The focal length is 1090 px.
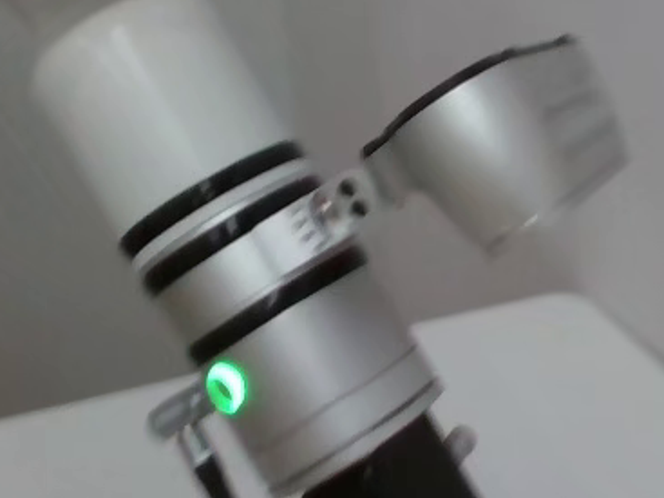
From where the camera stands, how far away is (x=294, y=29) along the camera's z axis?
129.0 centimetres

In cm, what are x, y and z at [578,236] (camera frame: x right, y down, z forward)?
(19.2, -0.9, 84.1)

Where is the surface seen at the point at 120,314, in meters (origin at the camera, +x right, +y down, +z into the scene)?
(-0.247, 0.076, 1.324)

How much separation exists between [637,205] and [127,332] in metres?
0.753

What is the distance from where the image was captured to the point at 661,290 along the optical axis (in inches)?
29.77

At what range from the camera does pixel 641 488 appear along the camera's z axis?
660 mm

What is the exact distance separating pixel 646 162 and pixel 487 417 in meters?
0.203

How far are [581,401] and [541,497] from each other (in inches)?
4.57

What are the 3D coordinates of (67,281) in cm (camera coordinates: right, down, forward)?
(-30.2, 3.7, 130.5)

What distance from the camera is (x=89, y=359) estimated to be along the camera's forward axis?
135.4 cm

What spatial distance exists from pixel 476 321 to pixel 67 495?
1.086 feet

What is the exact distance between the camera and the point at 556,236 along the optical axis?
2.872 ft

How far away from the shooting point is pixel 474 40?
907mm

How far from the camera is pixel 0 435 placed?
74.3cm

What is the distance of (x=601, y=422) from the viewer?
724mm

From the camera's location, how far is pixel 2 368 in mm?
1337

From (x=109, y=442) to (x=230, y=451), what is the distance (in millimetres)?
80
